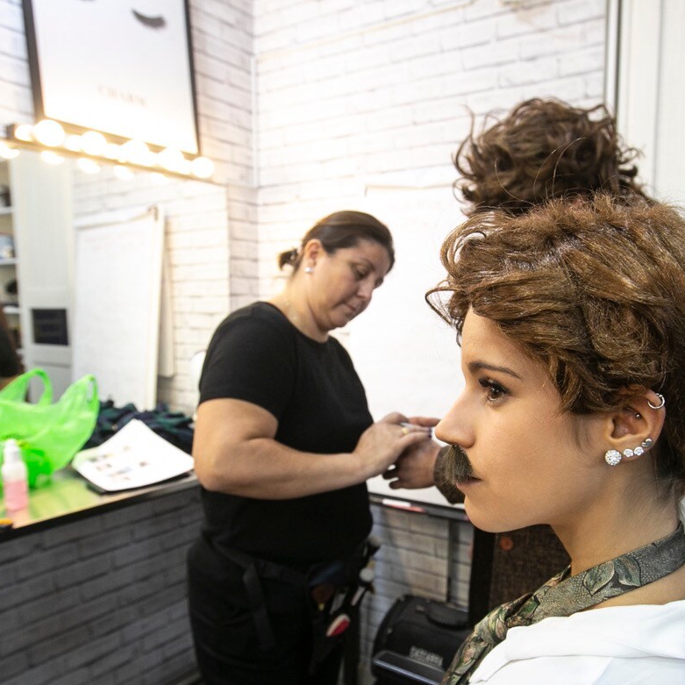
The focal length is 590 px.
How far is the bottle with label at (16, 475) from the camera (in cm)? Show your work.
Opposite edges: (10, 438), (18, 512)
Real span ~ 22.1 cm
Span in pixels = sqrt((18 - 10)**2 + (512 - 438)**2) = 74 px
Depth = focal length * real span / span in pixels = 590 * 22.1 / 74 = 176.2 cm
